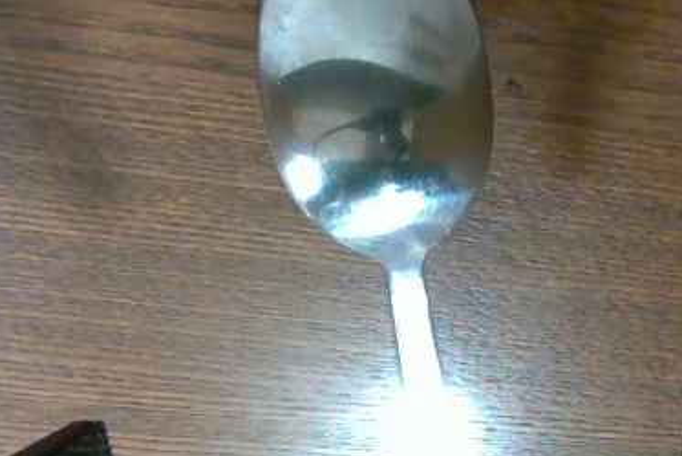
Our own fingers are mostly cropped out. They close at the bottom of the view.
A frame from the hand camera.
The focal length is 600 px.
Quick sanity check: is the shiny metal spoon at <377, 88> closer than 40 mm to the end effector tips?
No
